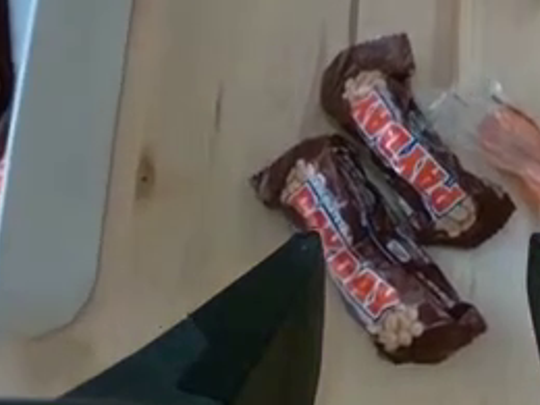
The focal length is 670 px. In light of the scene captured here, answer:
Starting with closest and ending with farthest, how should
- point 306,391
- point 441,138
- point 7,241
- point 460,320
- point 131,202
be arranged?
point 306,391 < point 7,241 < point 460,320 < point 441,138 < point 131,202

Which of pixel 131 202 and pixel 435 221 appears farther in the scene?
pixel 131 202

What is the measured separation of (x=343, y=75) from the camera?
0.27 meters

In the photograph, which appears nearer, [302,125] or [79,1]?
[79,1]

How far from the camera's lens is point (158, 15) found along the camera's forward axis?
0.30 m

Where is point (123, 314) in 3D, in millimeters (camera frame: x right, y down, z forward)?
(-56, 44, 282)

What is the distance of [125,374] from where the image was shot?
0.218 feet

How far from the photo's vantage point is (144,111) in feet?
0.96

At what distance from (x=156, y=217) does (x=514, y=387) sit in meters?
0.16

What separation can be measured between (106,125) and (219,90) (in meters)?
0.05

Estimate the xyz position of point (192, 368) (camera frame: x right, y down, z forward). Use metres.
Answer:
(-0.007, 0.016, 0.067)

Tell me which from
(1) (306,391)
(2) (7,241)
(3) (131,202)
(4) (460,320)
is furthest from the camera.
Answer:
(3) (131,202)

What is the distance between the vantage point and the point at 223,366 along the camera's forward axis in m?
0.07

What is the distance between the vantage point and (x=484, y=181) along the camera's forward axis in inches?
9.84

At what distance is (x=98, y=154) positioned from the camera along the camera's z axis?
27.9 centimetres

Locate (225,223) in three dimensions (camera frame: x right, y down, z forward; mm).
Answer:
(-17, 8, 279)

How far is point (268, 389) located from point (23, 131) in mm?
169

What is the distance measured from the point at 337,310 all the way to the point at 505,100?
0.11 metres

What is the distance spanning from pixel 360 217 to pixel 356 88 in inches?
1.98

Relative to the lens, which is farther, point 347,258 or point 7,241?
point 347,258

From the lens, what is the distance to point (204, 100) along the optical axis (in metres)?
0.29

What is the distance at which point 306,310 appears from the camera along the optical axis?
0.09 meters

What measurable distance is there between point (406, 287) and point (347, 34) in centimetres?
11.1
